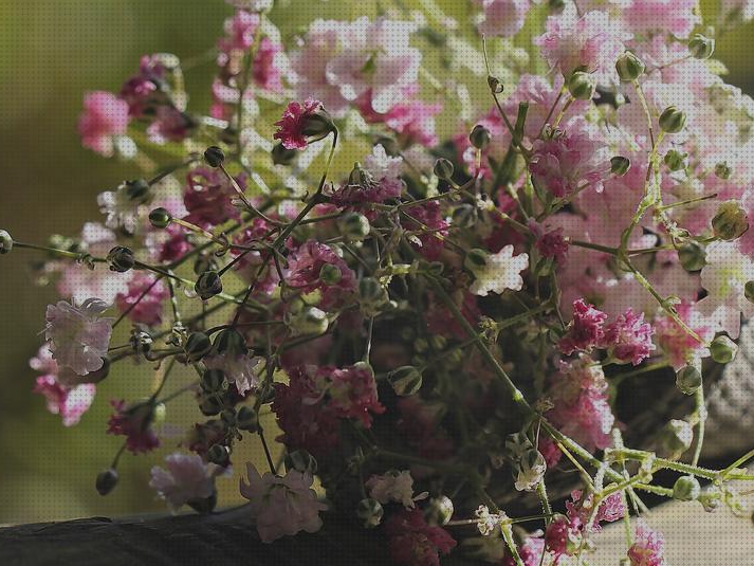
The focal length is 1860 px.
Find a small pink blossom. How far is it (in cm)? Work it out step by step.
Position in the image: (282, 503)
Endpoints: (240, 481), (323, 523)
Apparent size = √((323 - 240)² + (523 - 481)²) = 93 px
Real size ≈ 1.0 cm
Depth = focal length × real size / apparent size = 1860 × 1.0 / 93 = 20.0 cm
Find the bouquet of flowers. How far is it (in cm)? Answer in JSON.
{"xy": [457, 243], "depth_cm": 20.4}
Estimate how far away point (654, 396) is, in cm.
22.3
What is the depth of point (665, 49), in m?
0.210
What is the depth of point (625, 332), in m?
0.197
